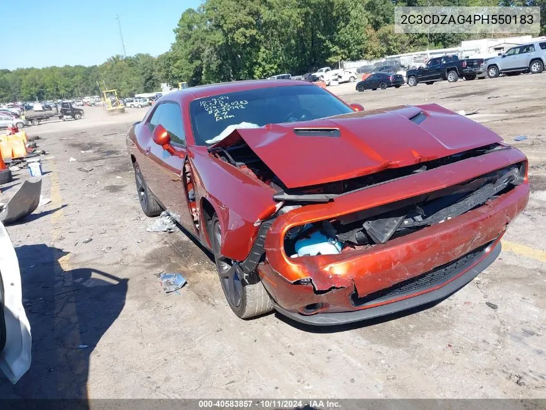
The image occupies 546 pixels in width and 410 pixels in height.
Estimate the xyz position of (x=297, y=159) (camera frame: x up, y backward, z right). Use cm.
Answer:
(28, -278, 15)

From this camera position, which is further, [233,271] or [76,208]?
[76,208]

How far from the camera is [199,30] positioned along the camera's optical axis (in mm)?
60588

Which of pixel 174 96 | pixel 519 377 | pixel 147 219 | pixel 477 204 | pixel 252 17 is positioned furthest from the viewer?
pixel 252 17

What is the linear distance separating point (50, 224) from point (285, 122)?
14.2 ft

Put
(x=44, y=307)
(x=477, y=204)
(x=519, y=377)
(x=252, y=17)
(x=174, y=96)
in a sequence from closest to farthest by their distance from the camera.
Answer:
(x=519, y=377) → (x=477, y=204) → (x=44, y=307) → (x=174, y=96) → (x=252, y=17)

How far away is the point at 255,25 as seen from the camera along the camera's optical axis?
5544 centimetres

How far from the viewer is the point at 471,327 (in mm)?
2931

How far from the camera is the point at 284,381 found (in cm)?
263

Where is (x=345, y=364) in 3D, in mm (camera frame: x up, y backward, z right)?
(-952, -2721, 432)

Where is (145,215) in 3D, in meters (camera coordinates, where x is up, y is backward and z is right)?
(-0.15, -6.56, -1.84)

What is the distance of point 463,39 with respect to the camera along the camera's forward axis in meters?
63.0

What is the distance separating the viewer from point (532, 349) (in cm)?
264

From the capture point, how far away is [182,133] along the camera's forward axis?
4.14 m

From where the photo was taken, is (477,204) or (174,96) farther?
(174,96)

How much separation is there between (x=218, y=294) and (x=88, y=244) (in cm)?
249

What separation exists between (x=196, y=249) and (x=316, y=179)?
104 inches

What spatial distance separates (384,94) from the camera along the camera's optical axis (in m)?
25.1

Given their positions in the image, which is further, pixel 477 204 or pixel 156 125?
pixel 156 125

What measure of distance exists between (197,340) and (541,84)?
1886 centimetres

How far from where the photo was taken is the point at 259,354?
2.94 m

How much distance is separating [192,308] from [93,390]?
40.5 inches

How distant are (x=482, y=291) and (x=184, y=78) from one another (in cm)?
7062
